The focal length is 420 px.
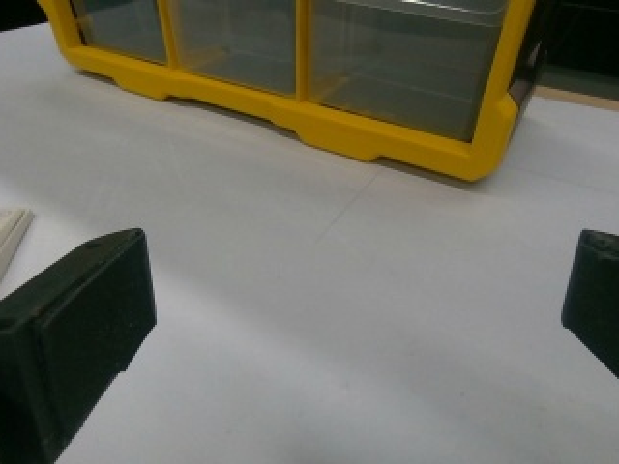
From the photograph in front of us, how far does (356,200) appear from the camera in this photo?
0.797 ft

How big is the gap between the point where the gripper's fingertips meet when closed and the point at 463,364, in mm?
79

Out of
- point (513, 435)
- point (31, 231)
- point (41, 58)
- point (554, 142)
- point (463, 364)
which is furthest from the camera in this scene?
point (41, 58)

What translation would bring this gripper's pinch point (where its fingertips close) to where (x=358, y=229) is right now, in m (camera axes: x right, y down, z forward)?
(0.014, -0.008, 0.110)

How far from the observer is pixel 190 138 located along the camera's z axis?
0.992 ft

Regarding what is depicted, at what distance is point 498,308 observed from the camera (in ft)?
0.588

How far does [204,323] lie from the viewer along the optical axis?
17.3cm

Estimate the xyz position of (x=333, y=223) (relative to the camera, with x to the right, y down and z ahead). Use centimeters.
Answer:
(1.3, -0.5, 22.6)

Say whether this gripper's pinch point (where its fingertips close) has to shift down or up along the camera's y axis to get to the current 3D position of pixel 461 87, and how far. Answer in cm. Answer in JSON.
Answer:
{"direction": "up", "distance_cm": 8.6}

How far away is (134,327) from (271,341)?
0.095 m

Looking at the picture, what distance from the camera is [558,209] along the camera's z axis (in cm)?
23.4

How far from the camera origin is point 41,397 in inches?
2.26

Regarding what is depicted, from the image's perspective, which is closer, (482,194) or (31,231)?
(31,231)

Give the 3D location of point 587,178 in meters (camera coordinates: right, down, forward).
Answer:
(0.177, -0.034, 0.261)

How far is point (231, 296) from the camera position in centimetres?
18.5

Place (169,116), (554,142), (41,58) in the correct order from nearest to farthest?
1. (554,142)
2. (169,116)
3. (41,58)

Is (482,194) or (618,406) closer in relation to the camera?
(618,406)

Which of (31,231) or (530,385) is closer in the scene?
(530,385)

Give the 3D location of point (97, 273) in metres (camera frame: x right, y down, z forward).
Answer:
(-0.033, 0.007, 0.067)

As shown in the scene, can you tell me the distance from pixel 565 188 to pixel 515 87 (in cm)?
7.5

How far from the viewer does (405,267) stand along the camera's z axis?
0.654 feet

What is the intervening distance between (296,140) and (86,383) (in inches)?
9.93

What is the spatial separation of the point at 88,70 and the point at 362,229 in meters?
0.316

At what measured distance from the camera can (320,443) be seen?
13.6cm

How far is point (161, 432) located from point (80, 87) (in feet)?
1.122

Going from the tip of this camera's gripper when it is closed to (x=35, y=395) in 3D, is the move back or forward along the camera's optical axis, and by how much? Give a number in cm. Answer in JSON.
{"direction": "back", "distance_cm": 5.6}

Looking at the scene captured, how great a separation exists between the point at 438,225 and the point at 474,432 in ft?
0.370
